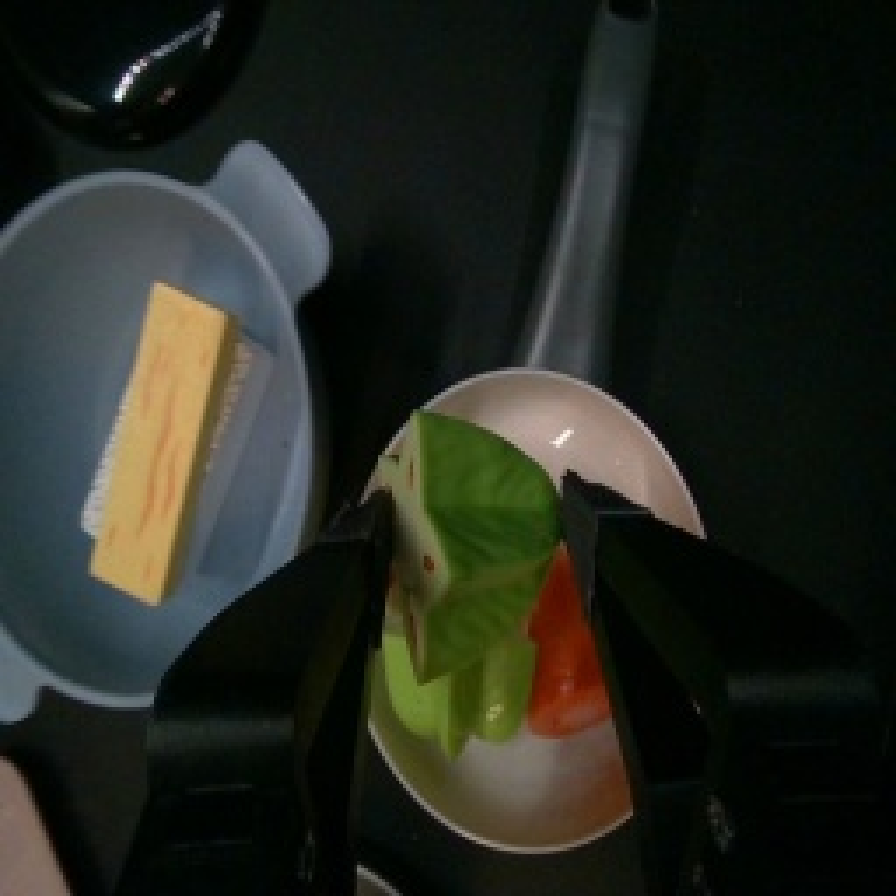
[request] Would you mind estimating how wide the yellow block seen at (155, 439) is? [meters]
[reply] That'd be about 0.027 m.
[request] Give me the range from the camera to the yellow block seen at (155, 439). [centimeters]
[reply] About 16.3 cm.
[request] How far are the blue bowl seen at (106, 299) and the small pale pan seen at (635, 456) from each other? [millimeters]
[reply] It's about 179 mm.
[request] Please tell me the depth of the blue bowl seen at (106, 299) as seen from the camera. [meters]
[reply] It's roughly 0.183 m from the lens.
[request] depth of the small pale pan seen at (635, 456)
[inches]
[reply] It's roughly 6.8 in from the lens.
